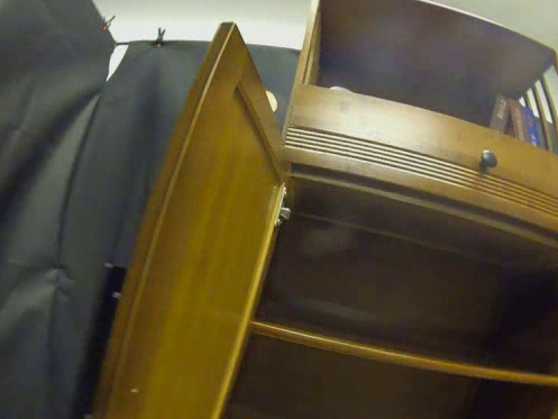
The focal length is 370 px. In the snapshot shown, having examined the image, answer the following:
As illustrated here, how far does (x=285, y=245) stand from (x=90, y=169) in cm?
67.4

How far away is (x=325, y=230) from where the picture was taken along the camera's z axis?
2.620ft

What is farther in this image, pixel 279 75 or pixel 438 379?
pixel 279 75

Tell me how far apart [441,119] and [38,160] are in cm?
93.6

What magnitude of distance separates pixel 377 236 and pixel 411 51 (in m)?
0.57

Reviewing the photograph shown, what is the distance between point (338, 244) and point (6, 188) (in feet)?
2.65

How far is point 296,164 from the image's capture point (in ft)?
1.57

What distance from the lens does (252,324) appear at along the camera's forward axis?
403mm

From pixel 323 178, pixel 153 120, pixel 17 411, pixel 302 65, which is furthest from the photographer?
pixel 153 120

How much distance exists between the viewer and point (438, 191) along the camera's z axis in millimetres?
460

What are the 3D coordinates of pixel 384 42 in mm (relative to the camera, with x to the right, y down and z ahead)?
(295, -507, 832)

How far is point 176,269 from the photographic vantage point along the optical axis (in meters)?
0.20

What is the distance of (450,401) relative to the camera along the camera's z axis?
710 mm

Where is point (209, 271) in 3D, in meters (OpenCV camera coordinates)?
(-0.050, 0.051, 0.252)

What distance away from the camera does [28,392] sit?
0.71m

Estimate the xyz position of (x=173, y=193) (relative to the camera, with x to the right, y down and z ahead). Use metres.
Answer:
(-0.052, -0.010, 0.174)

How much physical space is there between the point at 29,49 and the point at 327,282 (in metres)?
0.99

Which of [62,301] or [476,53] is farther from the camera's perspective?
[62,301]

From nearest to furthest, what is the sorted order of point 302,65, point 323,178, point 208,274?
point 208,274 → point 323,178 → point 302,65

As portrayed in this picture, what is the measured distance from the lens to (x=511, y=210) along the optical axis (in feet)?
1.47

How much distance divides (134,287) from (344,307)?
2.253 ft

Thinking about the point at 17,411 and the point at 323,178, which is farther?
the point at 17,411

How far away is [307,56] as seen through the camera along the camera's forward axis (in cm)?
57.5
